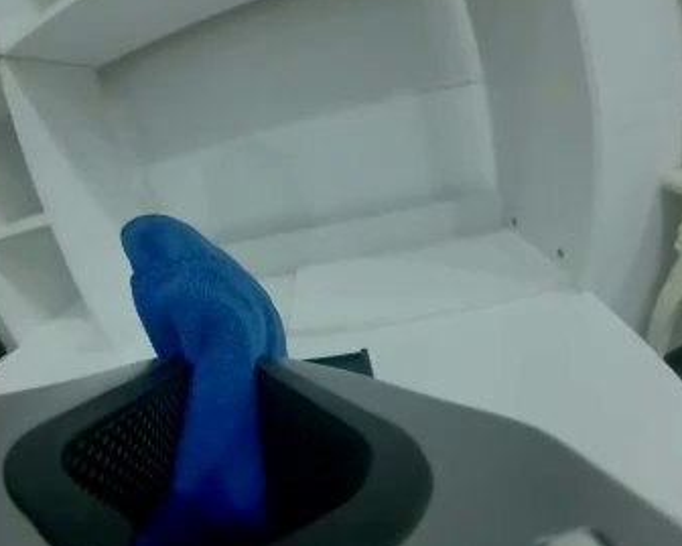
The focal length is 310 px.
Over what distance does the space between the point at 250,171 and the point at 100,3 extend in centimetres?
38.2

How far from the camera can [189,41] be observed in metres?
0.406

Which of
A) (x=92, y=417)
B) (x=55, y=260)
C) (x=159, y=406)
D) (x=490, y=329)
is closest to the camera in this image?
(x=92, y=417)

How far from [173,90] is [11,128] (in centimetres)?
41.6

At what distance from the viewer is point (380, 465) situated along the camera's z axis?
2.49 inches

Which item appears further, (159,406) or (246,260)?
(246,260)

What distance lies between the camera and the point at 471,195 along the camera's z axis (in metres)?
0.580

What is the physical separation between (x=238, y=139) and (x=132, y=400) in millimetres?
542

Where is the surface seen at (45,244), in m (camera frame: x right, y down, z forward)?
(-0.660, -0.035, 0.486)

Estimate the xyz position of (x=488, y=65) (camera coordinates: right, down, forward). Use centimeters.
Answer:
(26.7, -31.8, 44.9)

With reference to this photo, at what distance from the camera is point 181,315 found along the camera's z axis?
98 millimetres

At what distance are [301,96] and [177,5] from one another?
260mm

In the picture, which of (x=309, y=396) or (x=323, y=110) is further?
(x=323, y=110)

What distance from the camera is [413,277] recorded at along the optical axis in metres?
0.516

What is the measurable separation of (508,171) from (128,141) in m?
0.727

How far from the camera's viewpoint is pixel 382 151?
0.547 meters

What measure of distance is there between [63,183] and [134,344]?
0.972 feet

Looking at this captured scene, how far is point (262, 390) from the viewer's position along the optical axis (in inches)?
4.01

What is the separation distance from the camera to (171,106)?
46.2 cm

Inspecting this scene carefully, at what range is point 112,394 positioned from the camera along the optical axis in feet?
0.219

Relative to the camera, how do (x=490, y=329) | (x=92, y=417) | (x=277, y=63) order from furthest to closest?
(x=277, y=63)
(x=490, y=329)
(x=92, y=417)

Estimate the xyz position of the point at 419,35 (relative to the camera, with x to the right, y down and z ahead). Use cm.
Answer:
(16.4, -39.2, 45.4)

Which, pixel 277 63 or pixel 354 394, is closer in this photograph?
pixel 354 394
